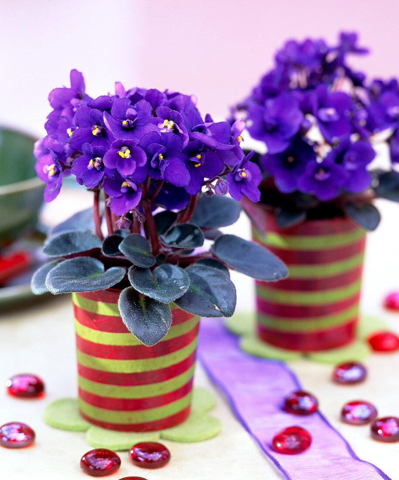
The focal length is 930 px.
**Question:** What is the depth value of the green felt flower mat near [124, 438]?
**Answer:** 57.3 cm

**Question:** how far the green felt flower mat near [124, 438] from the violet flower cluster near [142, 147]
**Answer:** 18.3 cm

**Question:** Find the distance between the striped flower pot near [131, 368] and the scattered glass bead near [149, 454].
**Answer:** 5.3 cm

**Question:** Camera-to-scattered glass bead near [149, 454] range?
**Answer:** 54.9 cm

